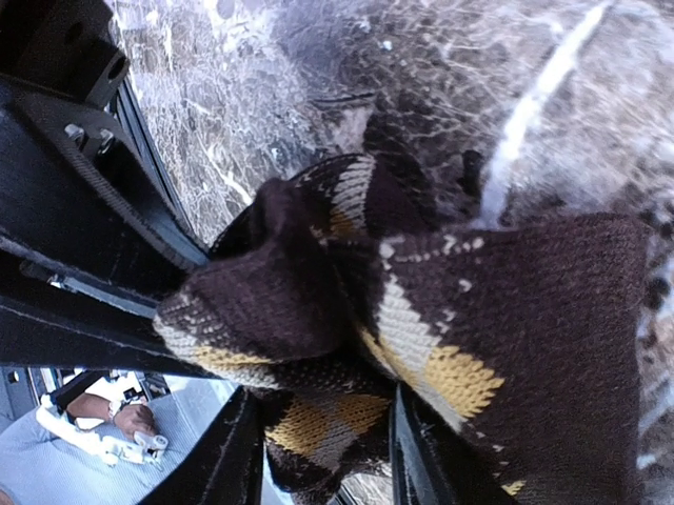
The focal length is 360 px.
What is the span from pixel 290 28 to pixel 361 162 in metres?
0.052

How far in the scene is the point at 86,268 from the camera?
5.1cm

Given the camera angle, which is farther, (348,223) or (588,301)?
(348,223)

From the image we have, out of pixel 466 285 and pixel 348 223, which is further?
pixel 348 223

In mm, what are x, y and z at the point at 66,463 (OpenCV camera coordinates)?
(-674, 551, 650)

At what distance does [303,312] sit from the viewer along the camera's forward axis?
60 mm

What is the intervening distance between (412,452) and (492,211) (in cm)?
5.0

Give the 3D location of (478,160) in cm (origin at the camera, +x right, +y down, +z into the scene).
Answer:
(2.8, -1.7, 6.2)

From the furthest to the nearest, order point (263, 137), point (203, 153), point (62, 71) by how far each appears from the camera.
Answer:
point (203, 153) > point (263, 137) > point (62, 71)

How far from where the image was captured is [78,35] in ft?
0.210

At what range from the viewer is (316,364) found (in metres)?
0.072

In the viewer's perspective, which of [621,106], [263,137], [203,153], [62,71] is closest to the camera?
[621,106]

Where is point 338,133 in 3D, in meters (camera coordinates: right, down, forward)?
(0.003, -0.030, 0.089)

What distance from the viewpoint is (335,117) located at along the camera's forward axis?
0.088 metres

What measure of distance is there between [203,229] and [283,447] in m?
0.135

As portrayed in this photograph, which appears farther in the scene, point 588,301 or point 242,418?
point 242,418

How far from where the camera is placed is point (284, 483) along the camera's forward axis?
0.263 feet

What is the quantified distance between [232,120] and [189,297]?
9.7cm

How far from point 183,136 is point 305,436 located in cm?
16.4

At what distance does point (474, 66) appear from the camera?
0.056 metres

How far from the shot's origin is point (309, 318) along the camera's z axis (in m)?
0.061

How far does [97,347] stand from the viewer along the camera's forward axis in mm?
59

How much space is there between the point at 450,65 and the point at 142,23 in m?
0.256
